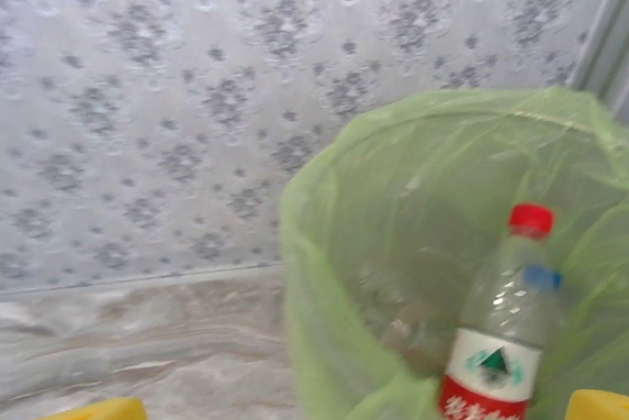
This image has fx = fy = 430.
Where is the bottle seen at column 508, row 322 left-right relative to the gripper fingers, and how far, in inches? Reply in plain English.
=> The left-right offset of the bottle seen at column 508, row 322 with respect to the end effector is 4.2 inches to the right.
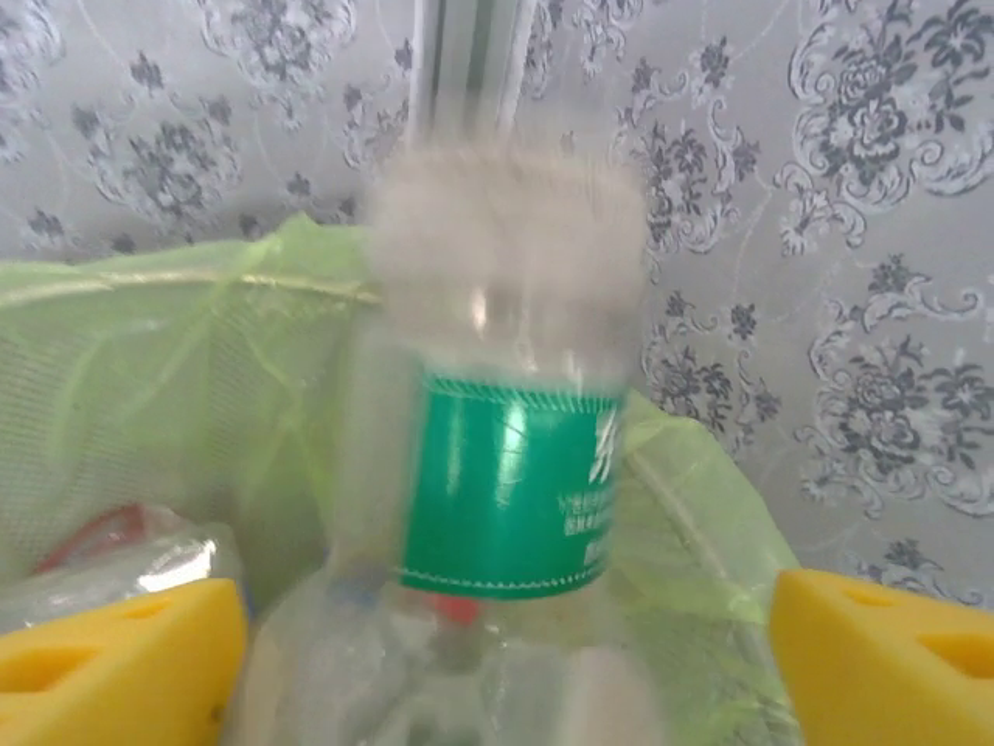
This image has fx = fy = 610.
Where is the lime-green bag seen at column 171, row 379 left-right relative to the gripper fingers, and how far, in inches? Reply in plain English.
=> The left-right offset of the lime-green bag seen at column 171, row 379 with respect to the end effector is 4.2 inches to the left.
